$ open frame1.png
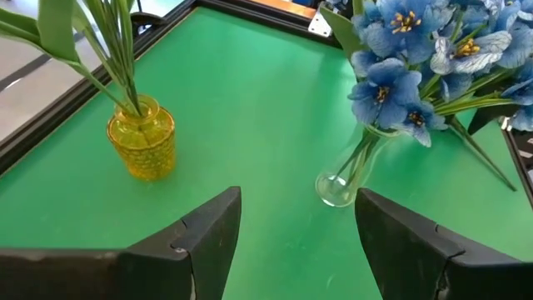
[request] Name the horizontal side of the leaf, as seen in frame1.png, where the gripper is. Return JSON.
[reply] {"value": "right"}
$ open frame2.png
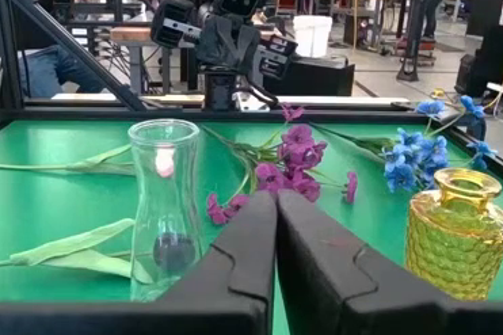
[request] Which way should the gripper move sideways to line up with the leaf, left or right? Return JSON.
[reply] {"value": "left"}
